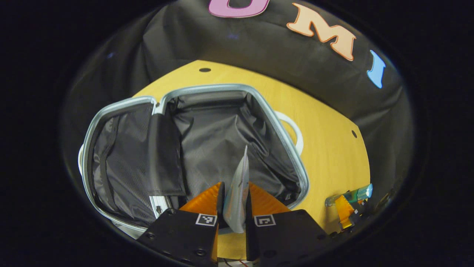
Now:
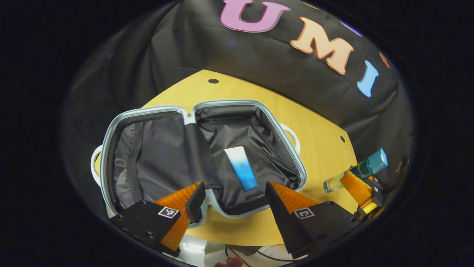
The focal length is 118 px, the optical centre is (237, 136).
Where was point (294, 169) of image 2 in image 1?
[293, 175]
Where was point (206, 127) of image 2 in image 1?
[182, 118]
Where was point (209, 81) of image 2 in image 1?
[200, 70]
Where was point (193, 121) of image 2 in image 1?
[160, 111]
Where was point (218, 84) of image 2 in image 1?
[209, 72]
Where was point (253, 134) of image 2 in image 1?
[241, 126]
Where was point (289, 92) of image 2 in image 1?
[291, 80]
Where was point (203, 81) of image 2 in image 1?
[194, 70]
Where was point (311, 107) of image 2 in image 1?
[318, 97]
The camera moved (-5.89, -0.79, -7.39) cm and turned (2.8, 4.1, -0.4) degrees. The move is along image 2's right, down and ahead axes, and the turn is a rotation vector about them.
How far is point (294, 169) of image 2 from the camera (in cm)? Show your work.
In image 1: (293, 175)
Lens distortion: too large to triangulate
Depth ≈ 26.7 cm
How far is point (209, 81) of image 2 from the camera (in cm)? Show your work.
In image 1: (200, 70)
Lens distortion: too large to triangulate
Depth ≈ 54.5 cm
